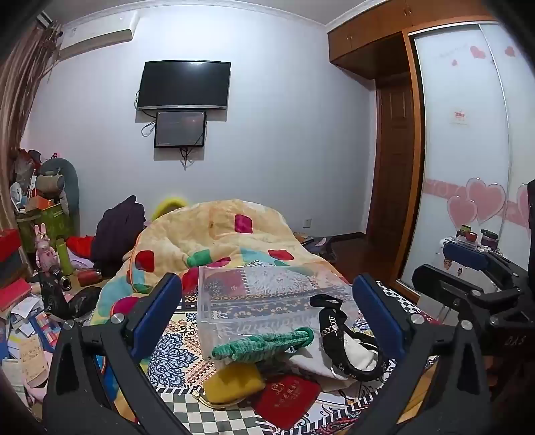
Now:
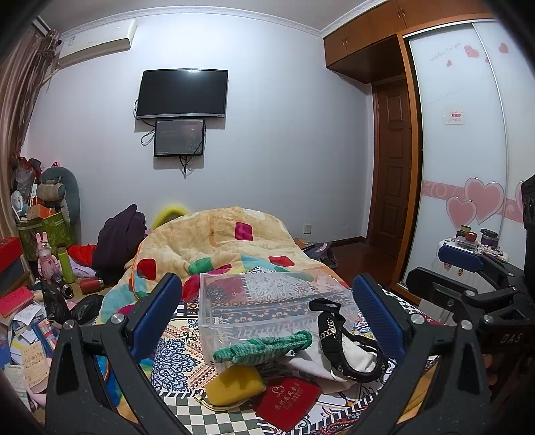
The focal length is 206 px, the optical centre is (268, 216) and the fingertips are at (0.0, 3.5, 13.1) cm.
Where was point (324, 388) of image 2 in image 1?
[324, 386]
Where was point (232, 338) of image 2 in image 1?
[231, 333]
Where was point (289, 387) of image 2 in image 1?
[289, 385]
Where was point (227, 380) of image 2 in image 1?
[226, 377]
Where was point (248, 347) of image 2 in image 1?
[248, 344]
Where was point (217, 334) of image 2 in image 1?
[216, 328]
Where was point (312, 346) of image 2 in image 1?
[313, 343]
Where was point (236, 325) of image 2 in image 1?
[235, 320]
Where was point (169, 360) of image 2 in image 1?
[166, 355]
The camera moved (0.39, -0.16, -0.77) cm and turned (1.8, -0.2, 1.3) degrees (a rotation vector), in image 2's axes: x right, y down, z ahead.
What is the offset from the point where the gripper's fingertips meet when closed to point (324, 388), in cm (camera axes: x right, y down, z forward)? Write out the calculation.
Match in image 1: (324, 386)
Lens distortion: too large to triangulate
Depth by eye ≈ 18.3 cm
Right of the camera ≈ 7.1 cm
Down from the camera ≈ 21.7 cm
Offset = (right, down, depth) − fingertips = (7.1, 21.7, 18.3) − (0.0, 3.5, 13.1) = (7.1, 18.2, 5.2) cm
If I closed now, would that point be between the fingertips? no
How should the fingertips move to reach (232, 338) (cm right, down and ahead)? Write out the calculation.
Match in image 1: (231, 333)
Lens distortion: too large to triangulate
Depth by eye ≈ 23.4 cm
Right of the camera ≈ -4.7 cm
Down from the camera ≈ 16.0 cm
Offset = (right, down, depth) − fingertips = (-4.7, 16.0, 23.4) − (0.0, 3.5, 13.1) = (-4.7, 12.5, 10.3) cm
If I closed now, would that point be between the fingertips? no
